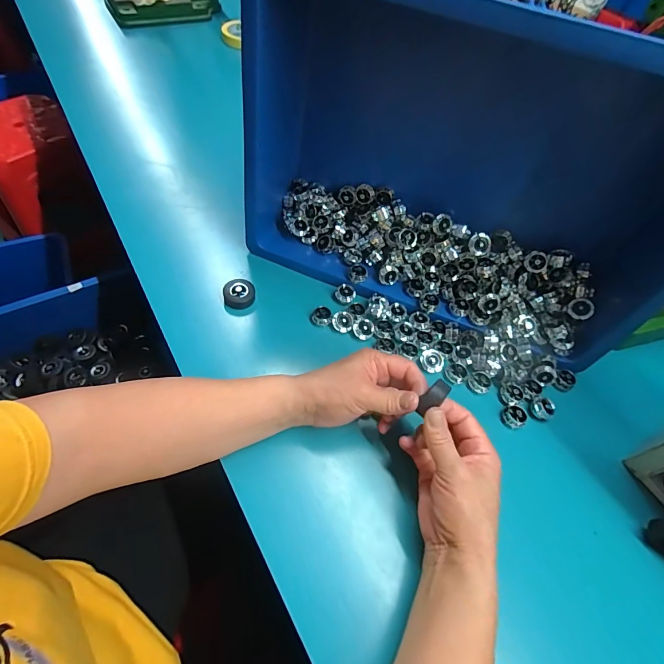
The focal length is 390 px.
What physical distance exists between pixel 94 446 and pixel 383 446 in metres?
0.257

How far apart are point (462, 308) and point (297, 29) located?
0.347m

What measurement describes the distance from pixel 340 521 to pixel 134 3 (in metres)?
1.270

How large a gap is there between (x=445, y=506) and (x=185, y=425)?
8.69 inches

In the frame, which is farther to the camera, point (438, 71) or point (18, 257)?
point (18, 257)

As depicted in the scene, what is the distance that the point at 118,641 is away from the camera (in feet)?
1.201

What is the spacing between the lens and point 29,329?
645mm

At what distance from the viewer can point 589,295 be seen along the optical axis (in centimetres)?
47.5

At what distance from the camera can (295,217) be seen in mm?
511

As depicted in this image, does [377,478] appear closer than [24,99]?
Yes

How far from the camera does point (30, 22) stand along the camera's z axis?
3.410 feet

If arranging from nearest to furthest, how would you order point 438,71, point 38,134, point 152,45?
1. point 438,71
2. point 152,45
3. point 38,134

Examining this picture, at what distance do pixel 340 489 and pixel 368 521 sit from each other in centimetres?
3.7

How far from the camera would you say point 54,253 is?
1.135m

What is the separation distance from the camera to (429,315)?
481mm

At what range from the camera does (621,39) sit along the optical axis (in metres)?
0.263

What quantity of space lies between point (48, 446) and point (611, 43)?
1.621ft

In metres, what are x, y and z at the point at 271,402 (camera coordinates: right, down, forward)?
(-0.055, 0.063, 0.348)

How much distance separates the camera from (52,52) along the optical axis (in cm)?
96.6

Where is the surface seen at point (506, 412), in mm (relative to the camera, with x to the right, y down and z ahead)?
(192, 88, 433)

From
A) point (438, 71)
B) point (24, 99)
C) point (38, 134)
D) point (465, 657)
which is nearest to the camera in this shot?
point (465, 657)

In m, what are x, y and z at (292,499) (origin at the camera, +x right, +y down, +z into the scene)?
(-0.037, 0.153, 0.360)

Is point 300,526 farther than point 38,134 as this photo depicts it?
No
